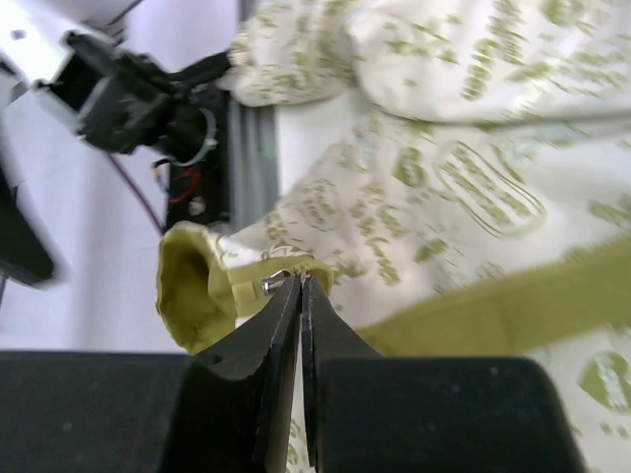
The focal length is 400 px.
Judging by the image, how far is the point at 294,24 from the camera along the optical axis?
388mm

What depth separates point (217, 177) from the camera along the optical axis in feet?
1.361

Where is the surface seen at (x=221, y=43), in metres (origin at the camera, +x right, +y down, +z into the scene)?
(-0.111, -0.229, 0.474)

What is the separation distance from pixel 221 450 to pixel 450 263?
0.822 feet

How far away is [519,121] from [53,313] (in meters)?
0.591

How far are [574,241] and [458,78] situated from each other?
0.123 m

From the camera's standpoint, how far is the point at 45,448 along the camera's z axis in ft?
0.097

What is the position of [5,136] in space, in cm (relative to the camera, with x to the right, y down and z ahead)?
(-61.2, -19.7, 78.8)

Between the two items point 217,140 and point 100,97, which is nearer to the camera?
point 100,97

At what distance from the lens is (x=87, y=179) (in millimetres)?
577

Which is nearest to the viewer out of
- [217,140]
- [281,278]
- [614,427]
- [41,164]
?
[281,278]

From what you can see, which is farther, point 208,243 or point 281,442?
point 208,243

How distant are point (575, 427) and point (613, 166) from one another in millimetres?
144

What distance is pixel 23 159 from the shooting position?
0.716 metres

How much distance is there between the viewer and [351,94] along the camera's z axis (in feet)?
1.152

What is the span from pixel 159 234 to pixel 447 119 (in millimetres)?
333

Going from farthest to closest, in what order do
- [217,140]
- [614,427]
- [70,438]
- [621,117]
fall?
[217,140] > [621,117] > [614,427] > [70,438]

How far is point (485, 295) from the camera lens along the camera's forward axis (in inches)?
9.62

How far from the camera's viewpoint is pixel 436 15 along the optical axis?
9.75 inches

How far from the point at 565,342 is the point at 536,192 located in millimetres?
91

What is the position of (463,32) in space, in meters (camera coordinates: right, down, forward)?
(0.093, -0.128, 0.249)

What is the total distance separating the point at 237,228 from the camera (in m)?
0.390

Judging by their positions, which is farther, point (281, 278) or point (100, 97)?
point (100, 97)
